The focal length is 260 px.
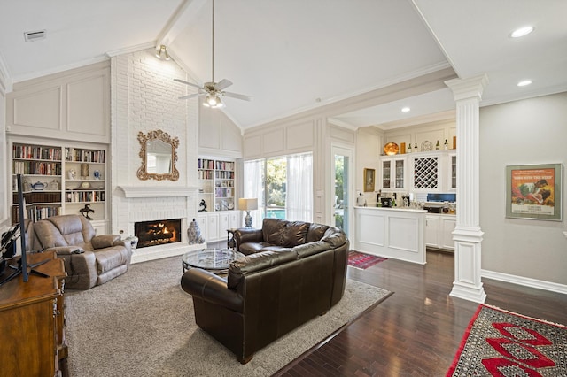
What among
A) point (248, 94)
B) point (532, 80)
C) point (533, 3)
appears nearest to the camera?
point (533, 3)

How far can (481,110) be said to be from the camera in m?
4.36

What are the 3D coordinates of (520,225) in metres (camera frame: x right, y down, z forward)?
(3.63, 0.56, 4.04)

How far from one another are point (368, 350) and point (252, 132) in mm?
5873

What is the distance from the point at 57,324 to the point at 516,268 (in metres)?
5.79

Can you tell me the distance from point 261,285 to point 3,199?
14.8ft

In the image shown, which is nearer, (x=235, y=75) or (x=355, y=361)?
(x=355, y=361)

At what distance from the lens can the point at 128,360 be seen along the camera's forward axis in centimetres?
225

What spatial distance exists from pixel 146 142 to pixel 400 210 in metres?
5.44

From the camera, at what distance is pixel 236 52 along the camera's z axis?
5.09 m

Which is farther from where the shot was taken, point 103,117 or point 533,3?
point 103,117

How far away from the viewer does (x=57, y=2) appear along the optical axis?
3143mm

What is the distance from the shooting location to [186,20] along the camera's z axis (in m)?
4.85

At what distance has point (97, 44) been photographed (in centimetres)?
459

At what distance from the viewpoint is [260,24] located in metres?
4.33

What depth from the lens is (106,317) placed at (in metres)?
2.99

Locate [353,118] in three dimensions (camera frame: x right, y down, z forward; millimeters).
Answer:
(1439, -1457, 5469)

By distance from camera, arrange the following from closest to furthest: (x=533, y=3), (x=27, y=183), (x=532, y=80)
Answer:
1. (x=533, y=3)
2. (x=532, y=80)
3. (x=27, y=183)

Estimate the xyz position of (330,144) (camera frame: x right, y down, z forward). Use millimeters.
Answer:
(995, -921, 5551)

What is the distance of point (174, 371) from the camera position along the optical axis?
2.12 m

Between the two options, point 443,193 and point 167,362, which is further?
point 443,193

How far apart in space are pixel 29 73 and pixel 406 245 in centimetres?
737

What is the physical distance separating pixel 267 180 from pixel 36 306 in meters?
5.54
